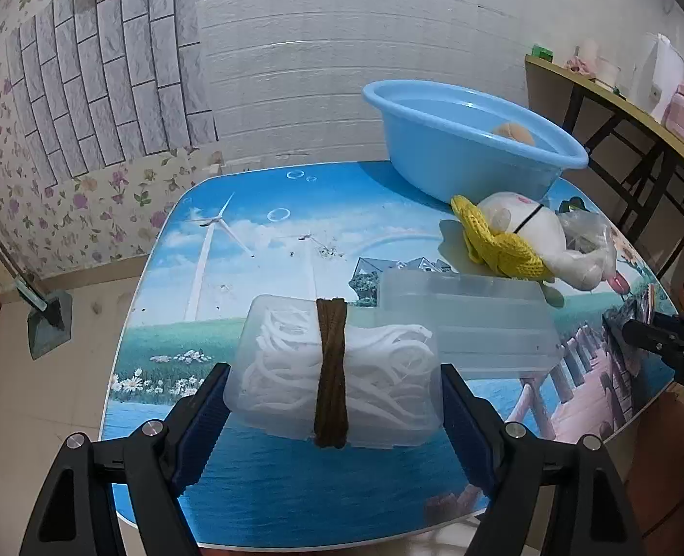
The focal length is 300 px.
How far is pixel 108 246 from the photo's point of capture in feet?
2.660

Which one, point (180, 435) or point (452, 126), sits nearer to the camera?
point (180, 435)

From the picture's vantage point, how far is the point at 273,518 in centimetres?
10.4

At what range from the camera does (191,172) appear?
718 mm

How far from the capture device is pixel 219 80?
1.808 feet

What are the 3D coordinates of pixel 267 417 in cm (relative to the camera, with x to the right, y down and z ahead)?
(-2.6, 4.9, 9.3)

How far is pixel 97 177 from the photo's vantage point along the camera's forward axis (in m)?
0.624

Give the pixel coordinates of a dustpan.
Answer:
[46,317]

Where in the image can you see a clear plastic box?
[471,327]

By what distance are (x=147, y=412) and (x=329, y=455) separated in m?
0.109

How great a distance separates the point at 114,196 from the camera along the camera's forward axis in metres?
0.691

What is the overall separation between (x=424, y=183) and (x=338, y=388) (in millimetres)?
228

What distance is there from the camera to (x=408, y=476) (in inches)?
4.71

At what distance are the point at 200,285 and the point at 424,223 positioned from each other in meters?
0.194

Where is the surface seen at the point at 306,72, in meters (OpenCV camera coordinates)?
(-0.080, -0.492, 0.586)

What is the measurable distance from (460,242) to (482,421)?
0.628 feet

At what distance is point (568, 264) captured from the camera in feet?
0.500

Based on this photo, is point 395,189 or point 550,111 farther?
point 550,111

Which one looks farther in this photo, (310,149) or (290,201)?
(310,149)

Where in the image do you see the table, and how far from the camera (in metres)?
(257, 235), 0.244 metres
